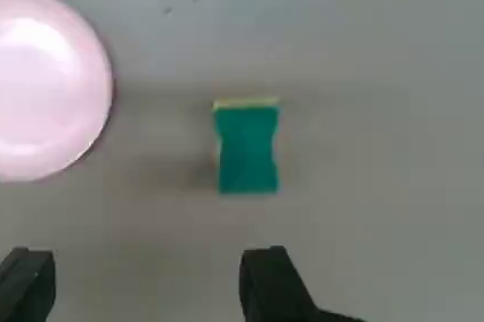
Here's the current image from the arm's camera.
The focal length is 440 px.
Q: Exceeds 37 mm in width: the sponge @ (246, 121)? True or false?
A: True.
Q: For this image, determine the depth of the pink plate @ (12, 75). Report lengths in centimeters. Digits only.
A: 46.5
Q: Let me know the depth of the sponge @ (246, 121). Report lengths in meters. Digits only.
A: 0.464
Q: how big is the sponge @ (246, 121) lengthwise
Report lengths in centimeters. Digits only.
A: 10.3
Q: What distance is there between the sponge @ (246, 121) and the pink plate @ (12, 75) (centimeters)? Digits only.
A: 25.4
